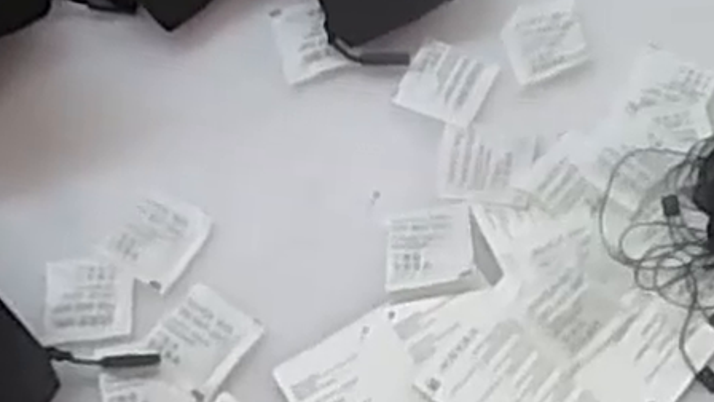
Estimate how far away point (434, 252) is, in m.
0.499
